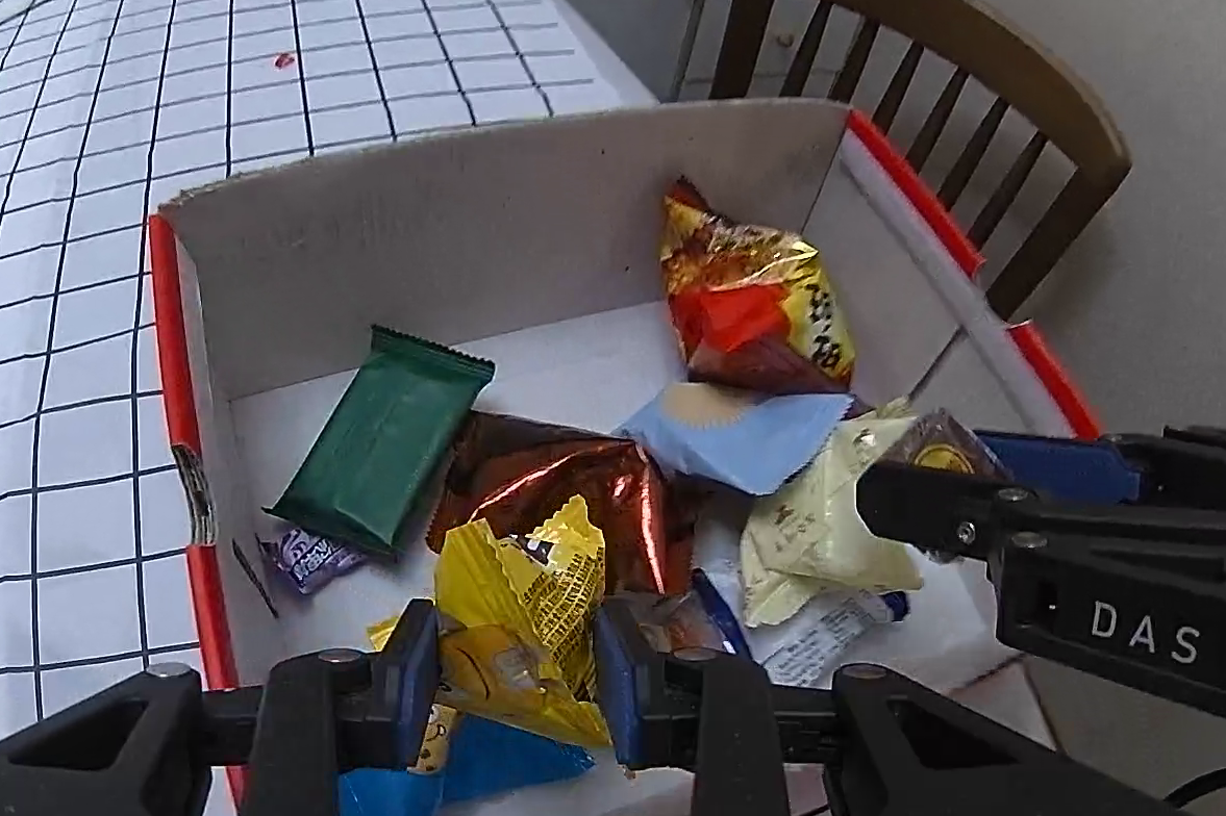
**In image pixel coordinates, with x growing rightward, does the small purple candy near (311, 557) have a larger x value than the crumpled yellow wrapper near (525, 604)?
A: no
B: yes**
A

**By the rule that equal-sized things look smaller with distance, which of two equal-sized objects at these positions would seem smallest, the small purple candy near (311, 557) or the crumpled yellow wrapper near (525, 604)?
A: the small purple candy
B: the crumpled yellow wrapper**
A

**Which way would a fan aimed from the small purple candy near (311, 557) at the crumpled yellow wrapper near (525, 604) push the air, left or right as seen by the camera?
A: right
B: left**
A

